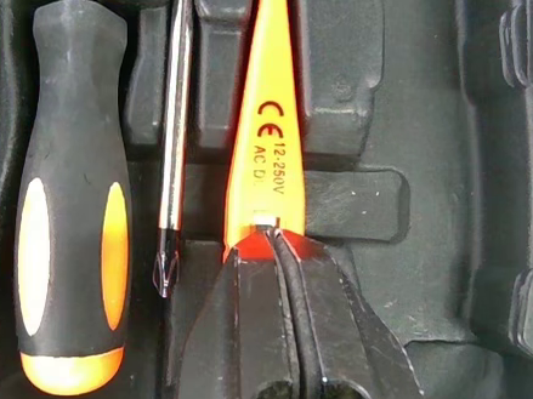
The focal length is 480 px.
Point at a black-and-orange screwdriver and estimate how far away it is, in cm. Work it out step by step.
Location: (71, 244)
Opposite edges: (26, 161), (126, 163)
Size in the image = √((126 - 26)² + (163 - 161)²) = 100 px
Real size ≈ 2.0 cm
Distance from the camera = focal length · real size / size in the image = 480 · 2.0 / 100 = 9.6 cm
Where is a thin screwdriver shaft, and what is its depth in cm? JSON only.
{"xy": [171, 160], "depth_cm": 10.3}
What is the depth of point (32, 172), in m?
0.09
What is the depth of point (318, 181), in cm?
11.9
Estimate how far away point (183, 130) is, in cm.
10.4
